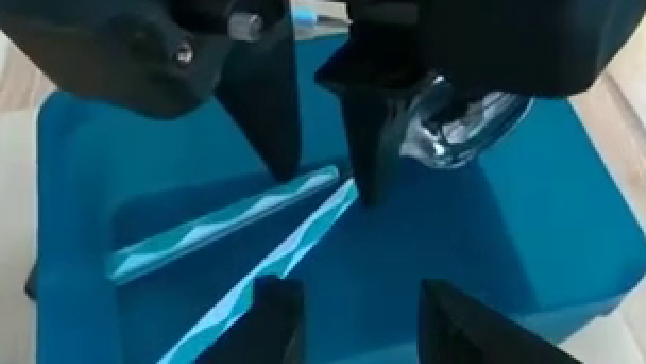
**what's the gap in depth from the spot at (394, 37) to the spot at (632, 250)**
roughly 3.0 cm

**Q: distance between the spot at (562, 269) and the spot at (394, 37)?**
roughly 12.4 cm

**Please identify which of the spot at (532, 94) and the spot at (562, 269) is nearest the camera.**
the spot at (532, 94)

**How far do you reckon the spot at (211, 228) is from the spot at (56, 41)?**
roughly 13.5 cm

